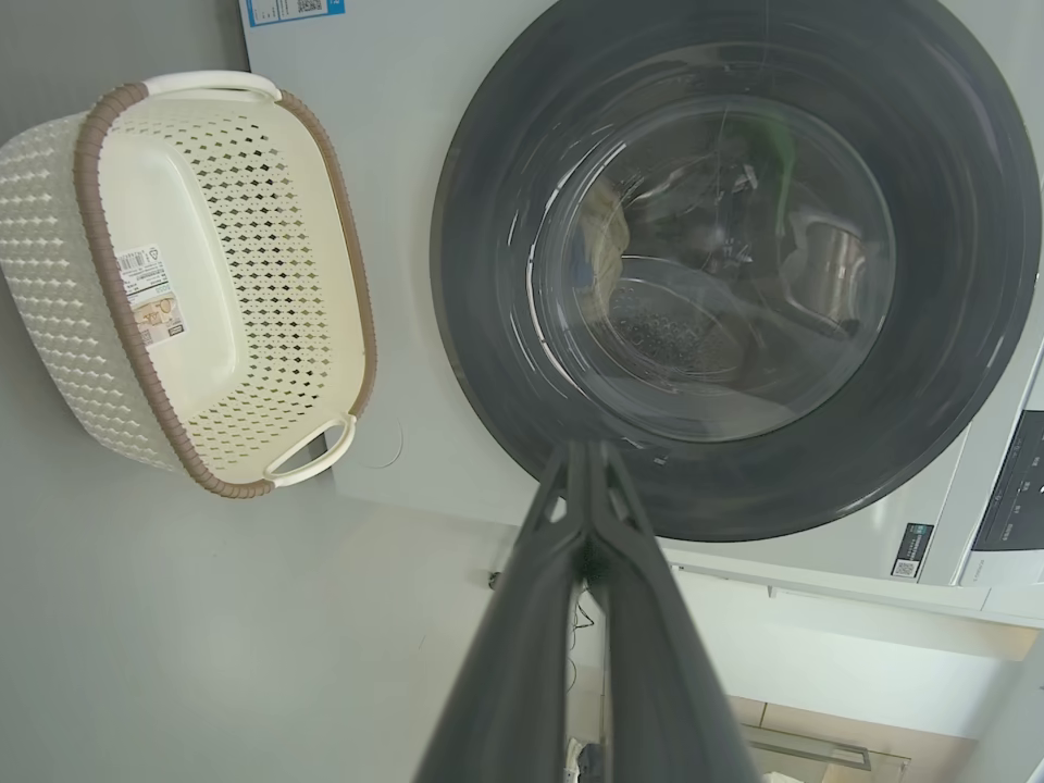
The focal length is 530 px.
Which half of the photo should I crop off to remove the washing machine at (779, 232), right or left?
Right.
For the basket at (170, 213) to come early in a sideways sweep across the picture, which side should the sweep start on, left or right?
Left.
With col = int(2 * x / width), which index would the basket at (170, 213) get, column 0 or column 1?
Column 0.
